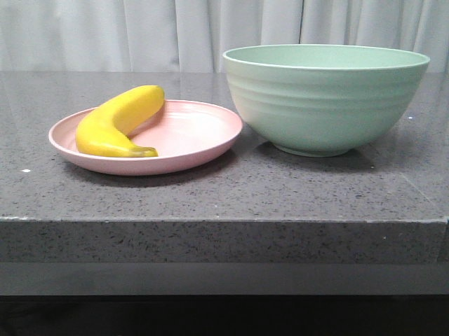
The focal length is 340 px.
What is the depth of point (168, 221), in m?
0.252
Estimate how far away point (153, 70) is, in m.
0.836
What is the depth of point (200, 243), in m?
0.259
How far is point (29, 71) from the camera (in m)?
0.843
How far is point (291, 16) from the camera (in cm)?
78.0
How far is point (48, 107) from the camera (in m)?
0.872
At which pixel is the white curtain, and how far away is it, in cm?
(36, 35), 80.5 cm
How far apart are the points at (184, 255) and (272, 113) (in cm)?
14.3
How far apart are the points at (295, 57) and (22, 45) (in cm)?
69.7
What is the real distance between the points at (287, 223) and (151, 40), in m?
0.688
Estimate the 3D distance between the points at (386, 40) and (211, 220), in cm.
75.2
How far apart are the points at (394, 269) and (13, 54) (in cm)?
91.5
